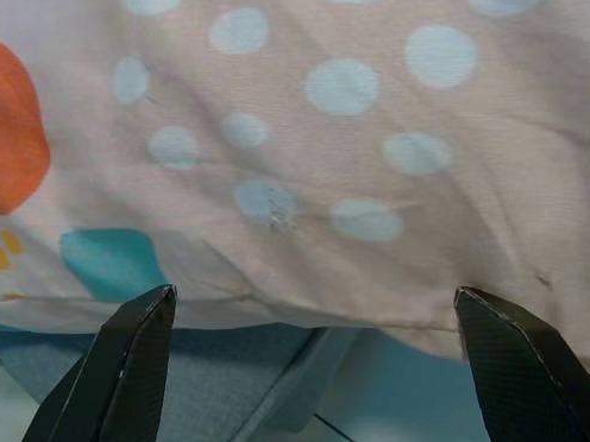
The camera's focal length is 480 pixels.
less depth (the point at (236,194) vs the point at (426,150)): The point at (426,150)
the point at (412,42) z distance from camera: 10.6 cm
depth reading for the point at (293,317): 14.7 cm
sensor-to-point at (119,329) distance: 8.6 cm
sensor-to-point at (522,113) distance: 10.2 cm
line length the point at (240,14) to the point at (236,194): 4.5 cm
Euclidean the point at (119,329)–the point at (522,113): 9.1 cm
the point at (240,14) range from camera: 11.9 cm
